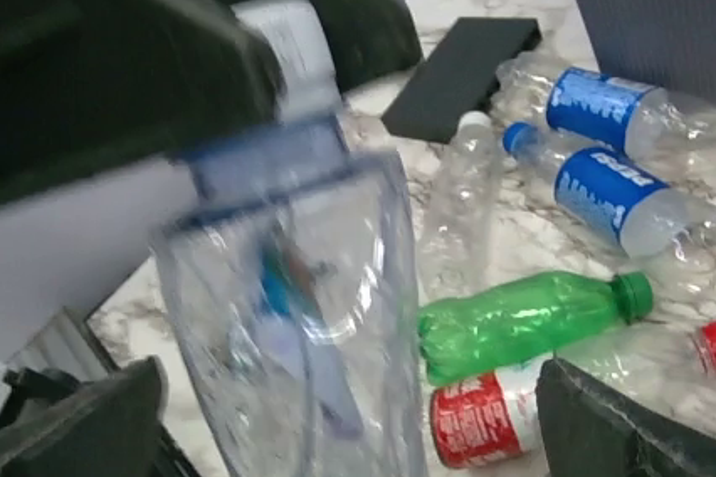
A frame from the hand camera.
Input: With y measured downward from the top of the image, whose center has the higher y number, the green plastic bottle at [521, 319] or the blue label at [592, 104]?
Output: the green plastic bottle
Input: In which direction, left or right, would the blue label at [592, 104] travel across the frame if it were brought toward the middle?
Output: left
Input: Would the green plastic bottle at [521, 319] have a smaller row number than the blue label at [592, 104] in an image array where row 0 is the top?
Output: no
